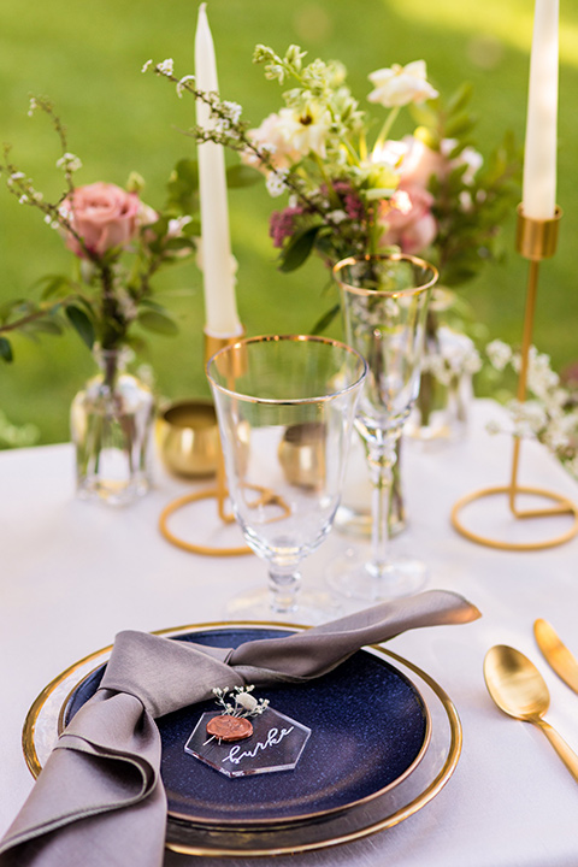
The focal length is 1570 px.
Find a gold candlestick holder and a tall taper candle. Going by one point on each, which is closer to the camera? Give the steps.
Gold candlestick holder: at (205, 493), depth ≈ 142.1 cm
Tall taper candle: at (214, 201), depth ≈ 128.8 cm
Compare the depths: 128.8 < 142.1
Closer to the camera: tall taper candle
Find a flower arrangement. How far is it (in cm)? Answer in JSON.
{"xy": [369, 167], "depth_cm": 124.4}
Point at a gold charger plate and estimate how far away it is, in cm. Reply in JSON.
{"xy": [276, 836], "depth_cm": 97.7}
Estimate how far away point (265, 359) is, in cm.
122.7
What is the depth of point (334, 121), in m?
1.228
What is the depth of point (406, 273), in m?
1.269
